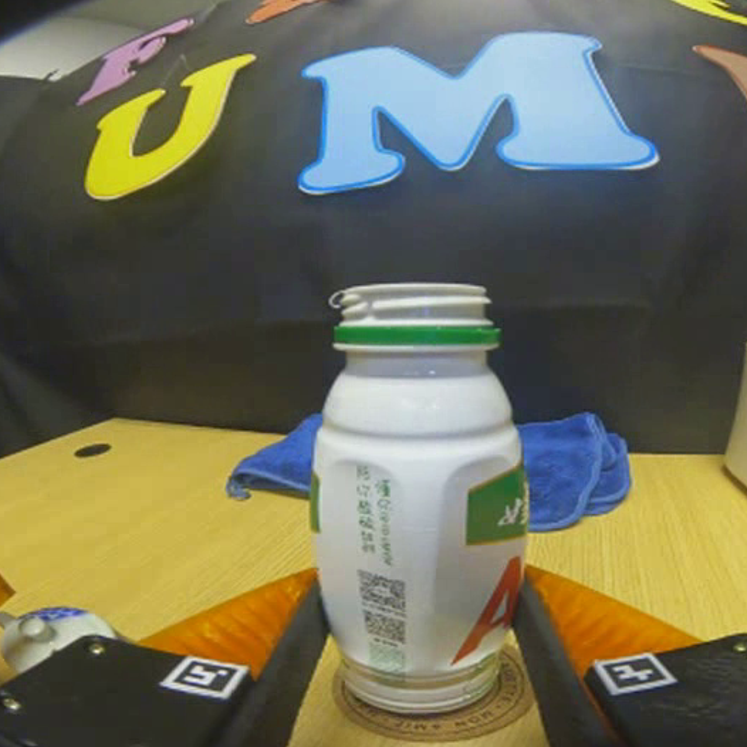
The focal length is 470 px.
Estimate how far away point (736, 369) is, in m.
0.366
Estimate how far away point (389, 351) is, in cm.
9.9
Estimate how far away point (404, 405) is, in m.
0.099
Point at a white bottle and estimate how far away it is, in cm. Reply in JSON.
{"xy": [416, 445], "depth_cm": 9.9}
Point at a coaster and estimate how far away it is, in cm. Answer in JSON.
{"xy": [479, 719], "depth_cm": 14.2}
